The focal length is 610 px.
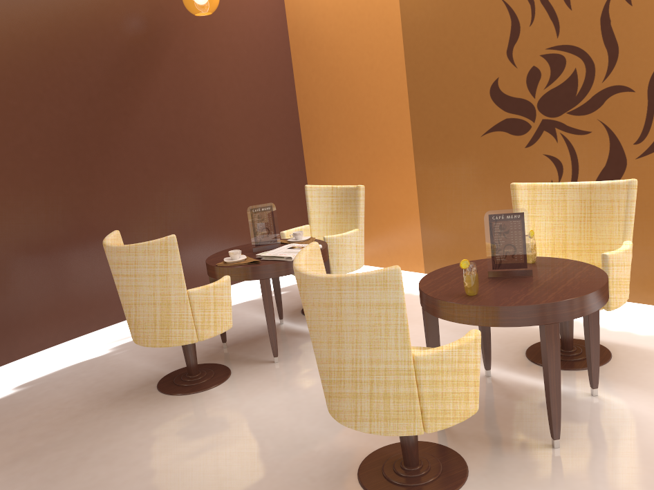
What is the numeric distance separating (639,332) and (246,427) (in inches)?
98.7

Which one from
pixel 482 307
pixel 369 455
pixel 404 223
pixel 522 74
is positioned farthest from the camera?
pixel 404 223

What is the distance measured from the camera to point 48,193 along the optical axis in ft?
15.2

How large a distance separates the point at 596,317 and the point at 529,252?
489mm

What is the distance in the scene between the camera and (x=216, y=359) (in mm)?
4296

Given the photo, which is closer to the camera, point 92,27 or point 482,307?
point 482,307

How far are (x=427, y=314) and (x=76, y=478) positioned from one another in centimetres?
187

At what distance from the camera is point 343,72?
5717 millimetres

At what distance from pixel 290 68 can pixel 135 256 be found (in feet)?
11.2

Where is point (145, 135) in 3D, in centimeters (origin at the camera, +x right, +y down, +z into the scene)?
(-155, -94, 523)

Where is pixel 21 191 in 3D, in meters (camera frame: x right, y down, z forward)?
(-2.24, -0.40, 4.49)

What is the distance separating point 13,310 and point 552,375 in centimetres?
373

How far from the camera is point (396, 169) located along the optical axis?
18.0 feet

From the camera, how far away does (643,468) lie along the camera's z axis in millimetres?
2503

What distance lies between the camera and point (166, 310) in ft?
11.6

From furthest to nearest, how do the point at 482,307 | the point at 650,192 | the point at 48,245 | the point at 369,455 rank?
the point at 48,245 → the point at 650,192 → the point at 369,455 → the point at 482,307

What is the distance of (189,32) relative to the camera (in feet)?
17.9

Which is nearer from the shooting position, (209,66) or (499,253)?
(499,253)

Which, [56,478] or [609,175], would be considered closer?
[56,478]

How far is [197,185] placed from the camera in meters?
5.62

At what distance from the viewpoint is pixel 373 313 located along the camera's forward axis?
2151 mm

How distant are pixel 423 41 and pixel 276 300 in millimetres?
2402

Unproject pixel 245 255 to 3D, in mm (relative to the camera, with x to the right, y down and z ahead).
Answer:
(-564, 71, 4220)
